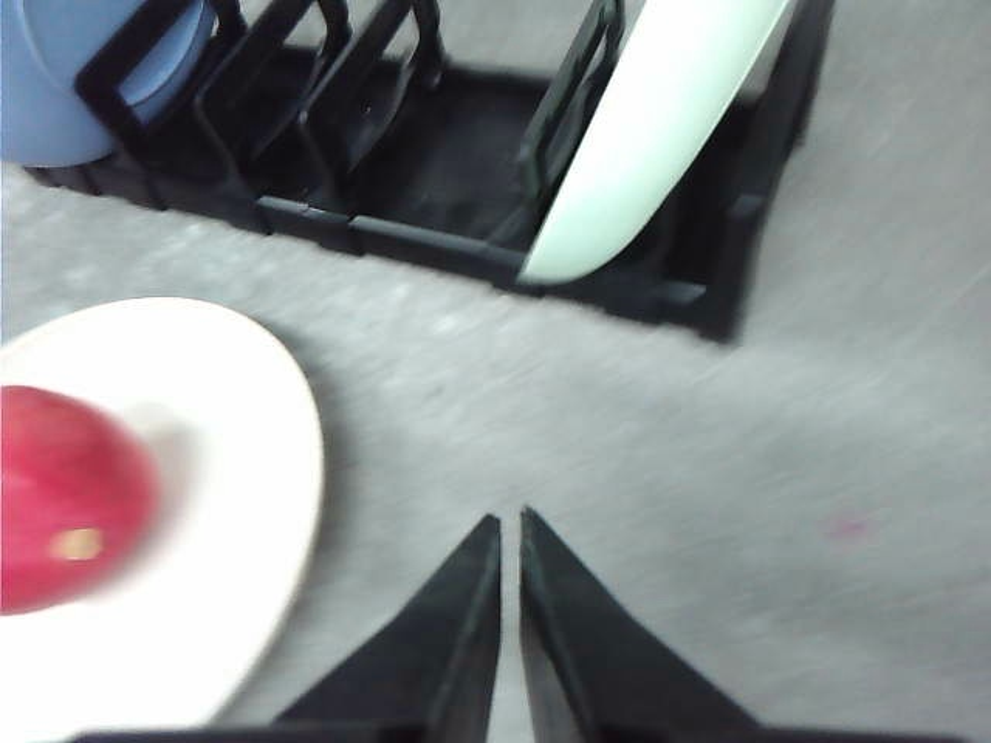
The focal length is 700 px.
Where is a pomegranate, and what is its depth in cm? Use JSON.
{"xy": [62, 499], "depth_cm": 21.9}
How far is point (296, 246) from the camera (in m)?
0.34
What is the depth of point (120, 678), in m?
0.25
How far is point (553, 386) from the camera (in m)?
0.28
